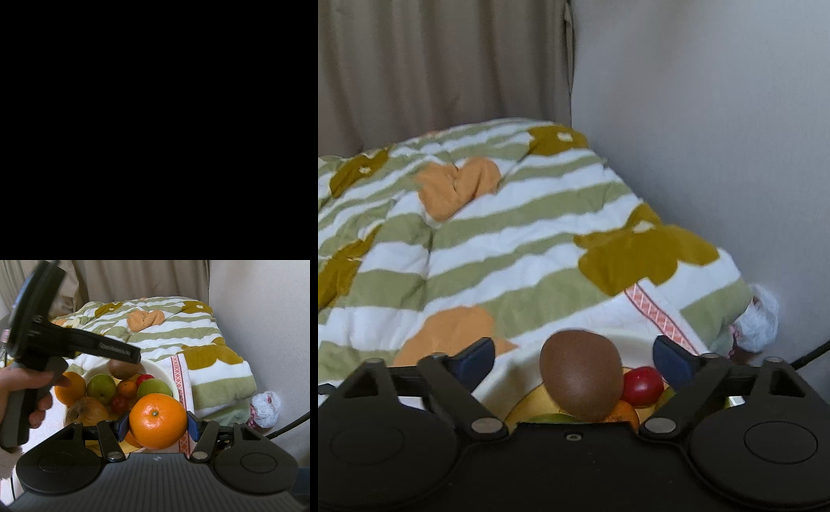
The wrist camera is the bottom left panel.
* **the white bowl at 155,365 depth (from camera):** 26.0cm.
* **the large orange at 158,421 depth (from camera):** 10.6cm.
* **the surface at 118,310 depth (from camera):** 93.6cm.
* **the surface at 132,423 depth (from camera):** 11.4cm.
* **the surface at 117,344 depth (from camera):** 12.7cm.
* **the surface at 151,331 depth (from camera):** 73.1cm.
